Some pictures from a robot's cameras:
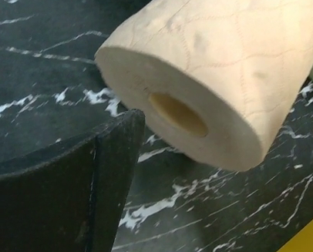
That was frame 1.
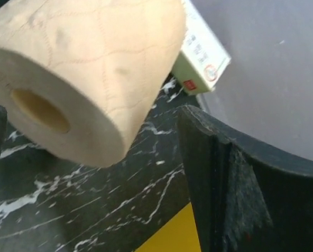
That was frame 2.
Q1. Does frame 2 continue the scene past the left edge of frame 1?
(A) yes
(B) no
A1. B

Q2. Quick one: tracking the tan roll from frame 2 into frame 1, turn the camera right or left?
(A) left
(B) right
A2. B

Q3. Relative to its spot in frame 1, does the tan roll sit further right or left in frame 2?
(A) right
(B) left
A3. B

